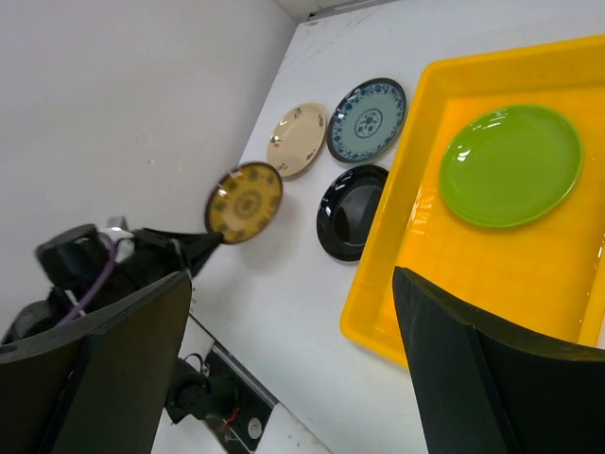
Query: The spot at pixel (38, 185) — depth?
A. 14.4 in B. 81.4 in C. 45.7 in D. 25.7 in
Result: D.
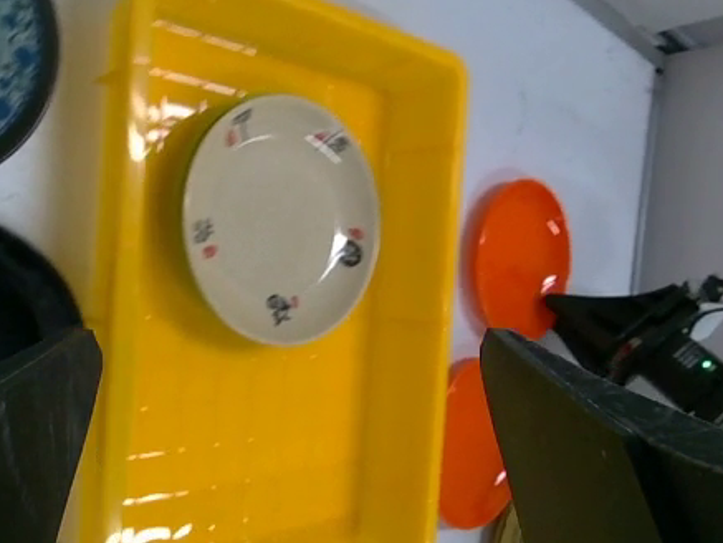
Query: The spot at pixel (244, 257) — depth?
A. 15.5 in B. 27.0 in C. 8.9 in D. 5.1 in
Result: A.
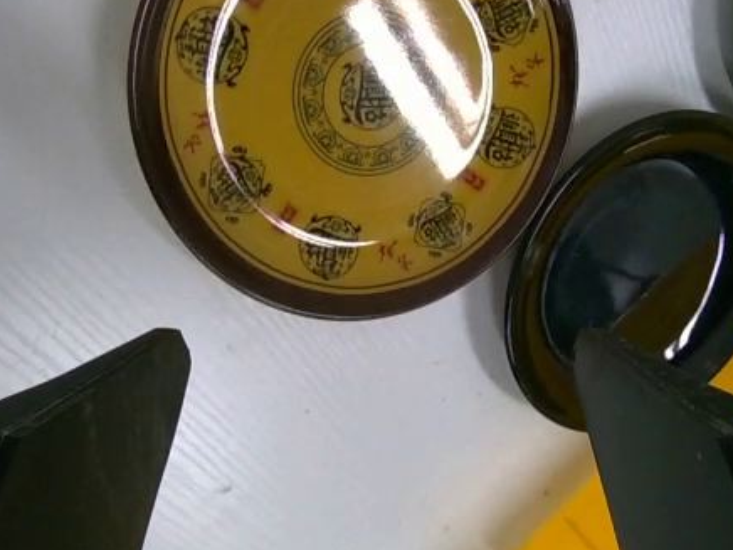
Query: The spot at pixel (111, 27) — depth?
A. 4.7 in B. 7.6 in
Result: B.
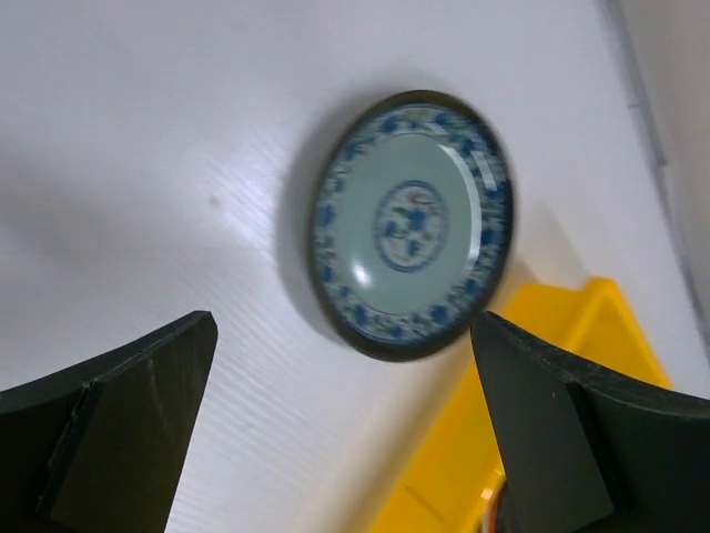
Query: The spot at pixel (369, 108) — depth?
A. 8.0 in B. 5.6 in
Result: A.
